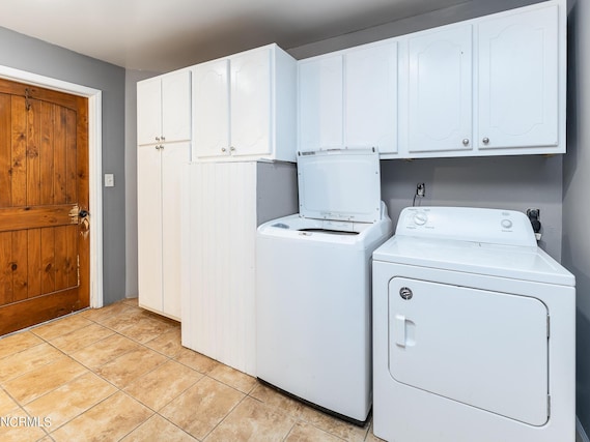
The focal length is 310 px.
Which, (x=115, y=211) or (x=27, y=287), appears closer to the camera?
(x=27, y=287)

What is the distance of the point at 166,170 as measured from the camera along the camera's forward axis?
2.47m

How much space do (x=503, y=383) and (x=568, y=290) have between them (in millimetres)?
429

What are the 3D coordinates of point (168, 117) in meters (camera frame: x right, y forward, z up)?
(-1.00, 2.41, 0.82)

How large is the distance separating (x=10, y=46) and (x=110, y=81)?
750 millimetres

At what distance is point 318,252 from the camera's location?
62.1 inches

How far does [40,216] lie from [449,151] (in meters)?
3.13

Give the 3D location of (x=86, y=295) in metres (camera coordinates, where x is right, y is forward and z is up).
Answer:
(-1.99, 2.91, -0.71)

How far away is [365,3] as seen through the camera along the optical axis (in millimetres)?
1962

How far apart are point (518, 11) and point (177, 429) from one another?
2.67m

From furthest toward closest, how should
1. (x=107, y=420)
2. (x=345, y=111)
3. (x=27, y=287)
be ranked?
(x=27, y=287) > (x=345, y=111) > (x=107, y=420)

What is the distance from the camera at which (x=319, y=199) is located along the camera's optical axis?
213cm

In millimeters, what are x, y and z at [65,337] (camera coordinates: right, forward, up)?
(-1770, 2352, -904)

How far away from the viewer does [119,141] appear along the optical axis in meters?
3.03

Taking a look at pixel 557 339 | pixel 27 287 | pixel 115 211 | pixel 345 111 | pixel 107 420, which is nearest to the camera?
pixel 557 339

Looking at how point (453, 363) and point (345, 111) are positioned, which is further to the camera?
point (345, 111)

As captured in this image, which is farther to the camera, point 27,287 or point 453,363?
point 27,287

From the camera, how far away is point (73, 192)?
2.78m

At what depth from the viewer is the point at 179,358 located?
6.91 ft

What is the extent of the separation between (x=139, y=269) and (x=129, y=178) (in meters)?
1.03

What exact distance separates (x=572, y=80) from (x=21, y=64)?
11.9 ft

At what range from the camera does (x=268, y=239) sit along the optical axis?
1760mm

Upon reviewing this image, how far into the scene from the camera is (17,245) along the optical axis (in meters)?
2.43
